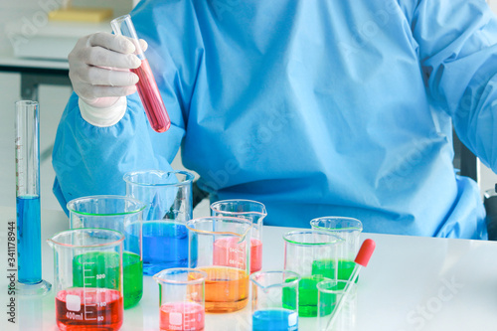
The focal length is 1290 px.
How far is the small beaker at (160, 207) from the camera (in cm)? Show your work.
Edges: (156, 170), (172, 267)
Real size: about 12.7 cm
Size in pixels = sqrt((172 - 156)^2 + (267 - 170)^2) = 98 px
Depth = focal length * real size / size in pixels = 1290 * 12.7 / 98 = 167.2 cm
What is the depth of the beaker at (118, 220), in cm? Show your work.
Edges: (125, 197), (125, 308)
Real size: about 13.5 cm
Size in pixels = 308 - 197 = 111 px
Depth = focal length * real size / size in pixels = 1290 * 13.5 / 111 = 156.9 cm
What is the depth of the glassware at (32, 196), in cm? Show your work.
Edges: (32, 101), (33, 295)
Real size: about 24.4 cm
Size in pixels = sqrt((33 - 32)^2 + (295 - 101)^2) = 194 px
Depth = focal length * real size / size in pixels = 1290 * 24.4 / 194 = 162.2 cm
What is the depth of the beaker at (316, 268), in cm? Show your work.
Edges: (313, 230), (313, 317)
Real size: about 10.5 cm
Size in pixels = 317 - 230 = 87 px
Depth = focal length * real size / size in pixels = 1290 * 10.5 / 87 = 155.7 cm
